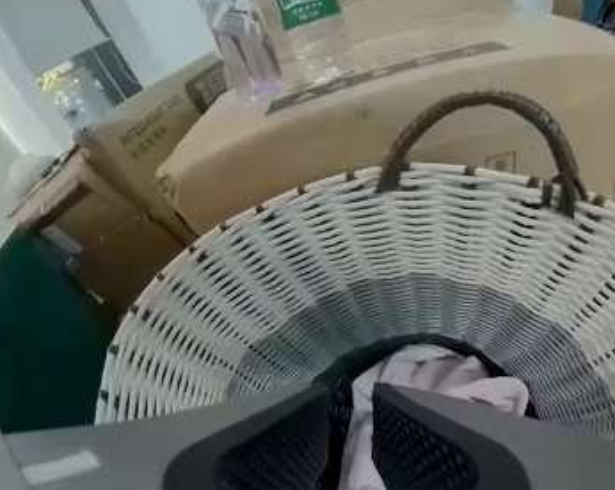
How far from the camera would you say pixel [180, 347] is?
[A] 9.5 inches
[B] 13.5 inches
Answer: A
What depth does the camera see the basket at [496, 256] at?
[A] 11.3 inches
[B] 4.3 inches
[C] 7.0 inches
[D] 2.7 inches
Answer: C
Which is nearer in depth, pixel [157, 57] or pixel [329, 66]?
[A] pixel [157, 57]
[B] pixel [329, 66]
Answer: B
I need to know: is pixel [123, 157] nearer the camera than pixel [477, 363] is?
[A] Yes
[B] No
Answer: B
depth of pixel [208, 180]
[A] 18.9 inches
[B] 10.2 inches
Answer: B
